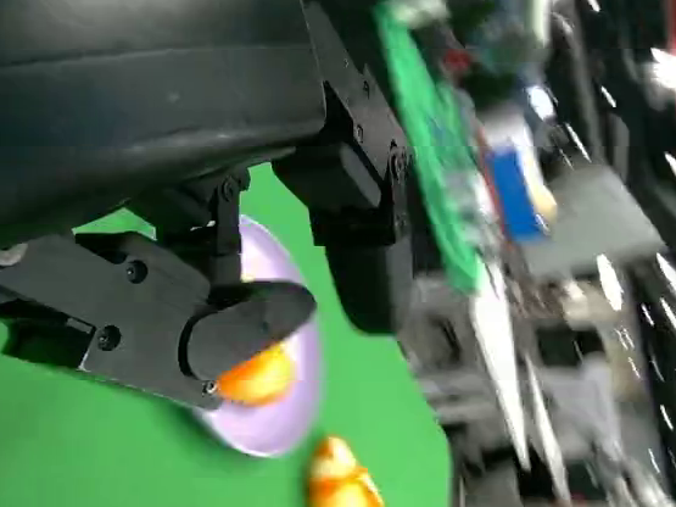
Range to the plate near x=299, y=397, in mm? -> 423 millimeters.
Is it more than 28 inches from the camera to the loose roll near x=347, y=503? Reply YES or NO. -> NO.
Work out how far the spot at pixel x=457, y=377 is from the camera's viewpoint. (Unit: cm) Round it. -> 155 centimeters.
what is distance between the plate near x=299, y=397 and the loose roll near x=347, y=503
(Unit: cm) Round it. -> 10 centimeters.
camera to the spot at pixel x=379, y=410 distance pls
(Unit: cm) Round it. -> 62 centimeters.
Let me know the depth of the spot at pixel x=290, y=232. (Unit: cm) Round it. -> 53 centimeters.
